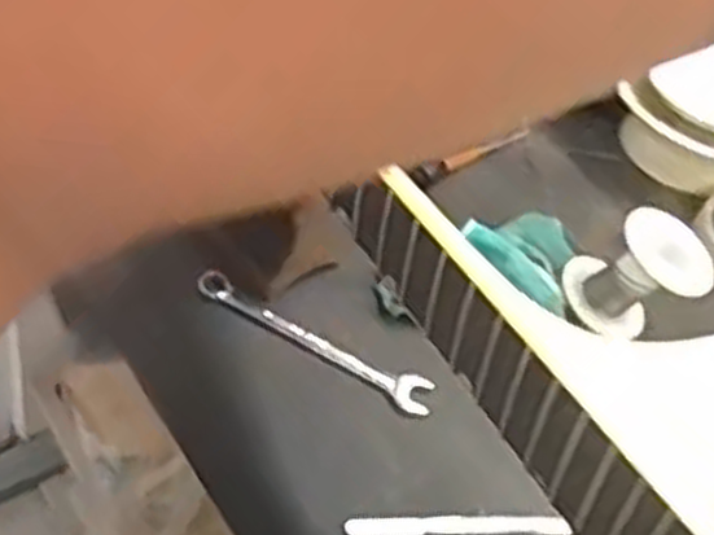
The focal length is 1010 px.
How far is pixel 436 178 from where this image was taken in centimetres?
66.1

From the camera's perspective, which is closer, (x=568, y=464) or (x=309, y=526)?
(x=568, y=464)

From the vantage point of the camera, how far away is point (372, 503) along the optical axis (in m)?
0.521

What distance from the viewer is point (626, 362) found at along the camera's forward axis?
0.383 metres

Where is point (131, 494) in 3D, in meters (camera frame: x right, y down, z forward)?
(-0.216, 0.220, 0.959)

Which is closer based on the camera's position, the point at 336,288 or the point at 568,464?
the point at 568,464

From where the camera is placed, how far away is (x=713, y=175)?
2.390 feet

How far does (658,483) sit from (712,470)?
19 millimetres

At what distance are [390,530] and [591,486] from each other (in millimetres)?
163

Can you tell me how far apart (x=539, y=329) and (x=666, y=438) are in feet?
0.182

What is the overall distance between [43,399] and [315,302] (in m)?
0.741

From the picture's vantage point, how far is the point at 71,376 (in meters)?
0.998

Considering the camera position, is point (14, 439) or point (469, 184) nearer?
point (469, 184)

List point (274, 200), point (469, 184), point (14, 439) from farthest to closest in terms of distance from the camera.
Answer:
point (14, 439)
point (469, 184)
point (274, 200)

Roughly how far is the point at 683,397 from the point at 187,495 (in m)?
0.625

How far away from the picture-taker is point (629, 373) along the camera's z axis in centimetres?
38.0

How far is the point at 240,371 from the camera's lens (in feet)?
1.772

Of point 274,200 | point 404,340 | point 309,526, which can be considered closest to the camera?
point 274,200

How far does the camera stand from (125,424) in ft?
3.212

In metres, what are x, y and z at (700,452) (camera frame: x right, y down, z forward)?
(0.108, 0.060, 0.359)

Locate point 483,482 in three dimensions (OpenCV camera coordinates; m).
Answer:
(0.062, 0.110, 0.543)

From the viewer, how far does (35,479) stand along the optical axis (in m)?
1.228

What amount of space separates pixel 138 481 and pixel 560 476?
0.649 m
